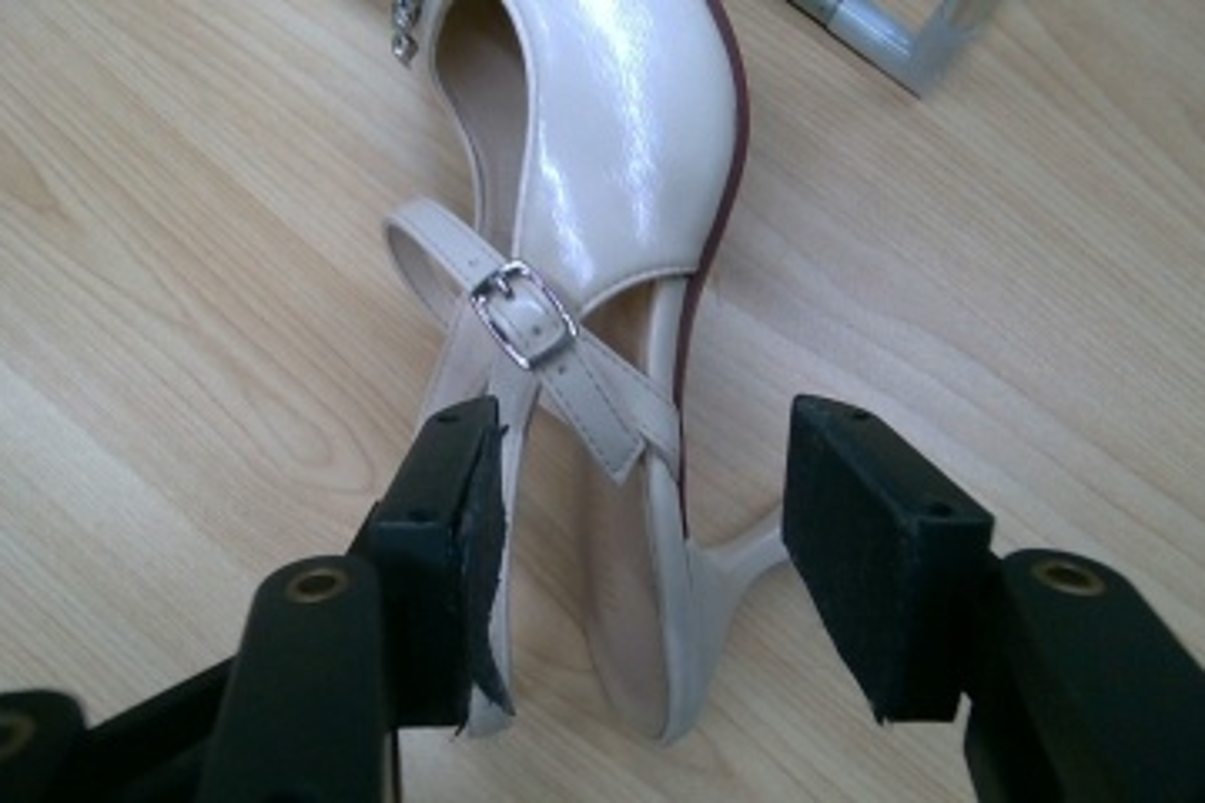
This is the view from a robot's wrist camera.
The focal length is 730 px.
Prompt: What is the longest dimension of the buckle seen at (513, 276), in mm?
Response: Looks like 17 millimetres.

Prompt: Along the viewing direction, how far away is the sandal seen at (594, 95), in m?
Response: It's 0.138 metres away.

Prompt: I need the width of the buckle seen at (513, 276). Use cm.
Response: It measures about 1.2 centimetres.

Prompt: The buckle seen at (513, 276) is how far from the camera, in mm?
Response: That's 125 millimetres.

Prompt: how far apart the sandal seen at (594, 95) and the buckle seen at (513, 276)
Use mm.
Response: Approximately 41 millimetres.

